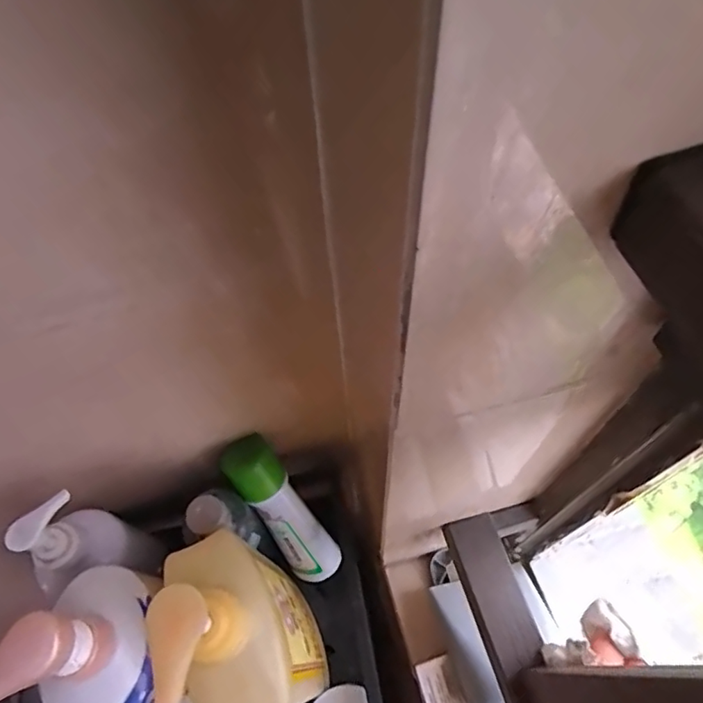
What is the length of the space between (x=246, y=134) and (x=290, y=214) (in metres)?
0.089

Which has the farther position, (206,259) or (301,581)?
(301,581)

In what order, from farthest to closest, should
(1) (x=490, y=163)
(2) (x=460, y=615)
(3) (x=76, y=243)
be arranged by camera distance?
(2) (x=460, y=615) > (3) (x=76, y=243) > (1) (x=490, y=163)

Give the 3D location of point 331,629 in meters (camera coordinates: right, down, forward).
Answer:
(-0.018, 0.255, 0.488)

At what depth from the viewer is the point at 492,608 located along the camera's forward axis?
378 mm

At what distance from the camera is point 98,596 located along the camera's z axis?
31.9 centimetres

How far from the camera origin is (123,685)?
300mm

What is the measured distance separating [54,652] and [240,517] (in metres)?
0.179

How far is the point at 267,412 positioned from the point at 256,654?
0.732 ft

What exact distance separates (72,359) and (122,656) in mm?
181

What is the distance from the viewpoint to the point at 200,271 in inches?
14.14

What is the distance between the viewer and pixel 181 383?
425 mm

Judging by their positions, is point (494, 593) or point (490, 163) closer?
point (490, 163)

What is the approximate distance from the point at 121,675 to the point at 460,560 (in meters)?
0.233

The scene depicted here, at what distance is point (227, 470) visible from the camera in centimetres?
42.6

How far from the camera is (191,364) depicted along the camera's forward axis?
0.420 meters

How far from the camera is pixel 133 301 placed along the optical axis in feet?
1.121

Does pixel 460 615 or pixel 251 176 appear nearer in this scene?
pixel 251 176

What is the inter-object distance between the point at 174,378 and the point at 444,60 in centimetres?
37.5

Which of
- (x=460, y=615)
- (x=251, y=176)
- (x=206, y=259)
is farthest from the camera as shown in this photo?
(x=460, y=615)

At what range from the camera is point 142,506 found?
48.2cm

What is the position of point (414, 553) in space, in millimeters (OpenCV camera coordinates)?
(60, 192, 506)

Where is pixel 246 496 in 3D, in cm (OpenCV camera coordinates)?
(-8.3, 11.4, 42.1)
